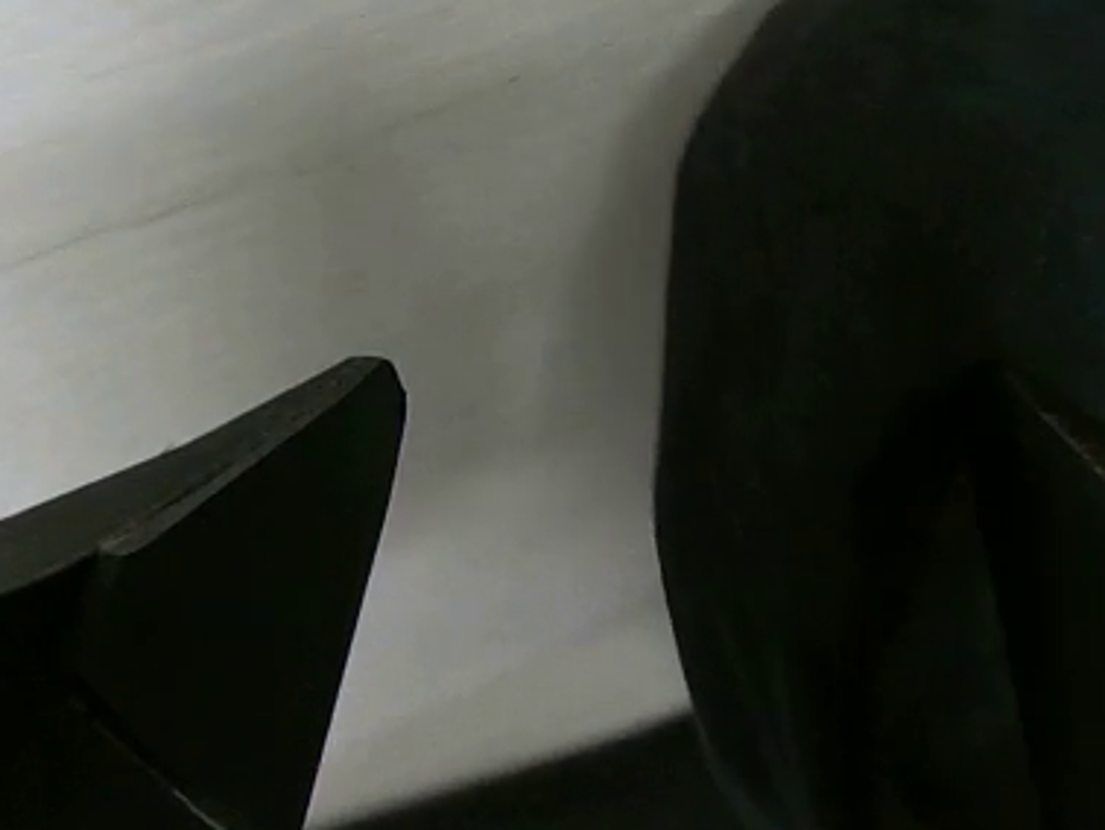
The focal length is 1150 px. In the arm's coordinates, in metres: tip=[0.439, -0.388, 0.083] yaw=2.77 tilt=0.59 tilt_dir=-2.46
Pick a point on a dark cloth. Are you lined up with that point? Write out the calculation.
Dark cloth: at (1036, 106)
Spot straight below the gripper: (596, 255)
Error right in the image ≈ 0.062 m
Error up in the image ≈ 0.029 m
Image right, in the arm's axes = (cos(yaw), sin(yaw)) = (cos(2.77), sin(2.77)) = (-0.932, 0.363)
Image up, in the arm's axes = (-sin(yaw), cos(yaw)) = (-0.363, -0.932)
Move = error right × image right + error up × image up = 0.062 × (-0.932, 0.363) + 0.029 × (-0.363, -0.932) = (-0.068, -0.005) m
New position = tip + move = (0.439, -0.388) + (-0.068, -0.005) = (0.371, -0.393) m
Distance to move = √((-0.068)² + (-0.005)²) = 0.068 m
Lined up (within 0.02 m)? 0.068 ≥ 0.02, so no
